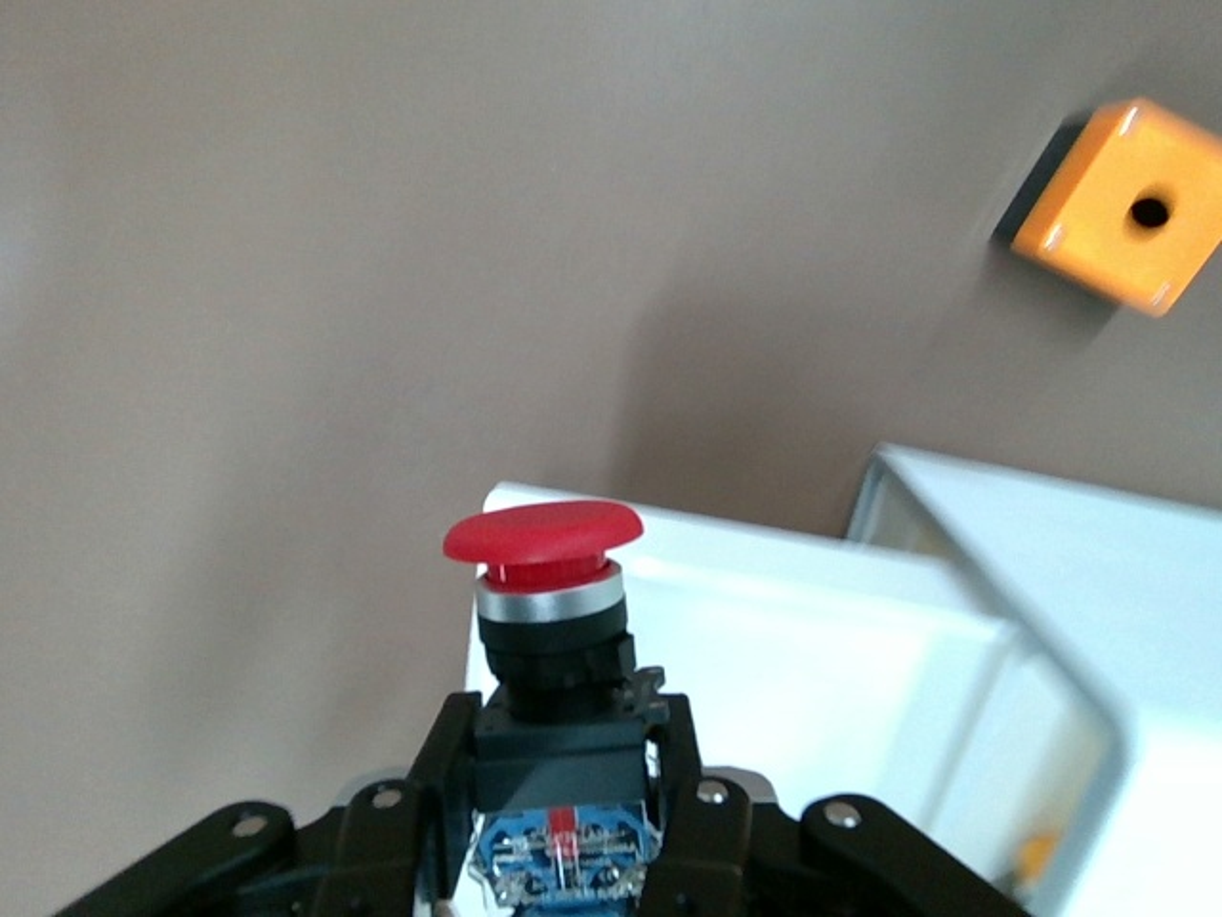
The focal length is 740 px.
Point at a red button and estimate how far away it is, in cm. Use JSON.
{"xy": [545, 545], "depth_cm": 14.3}
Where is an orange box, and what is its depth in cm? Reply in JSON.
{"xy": [1127, 214], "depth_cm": 36.2}
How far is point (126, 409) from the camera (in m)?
0.505
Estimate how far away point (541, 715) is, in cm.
14.5
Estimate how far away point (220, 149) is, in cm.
44.3
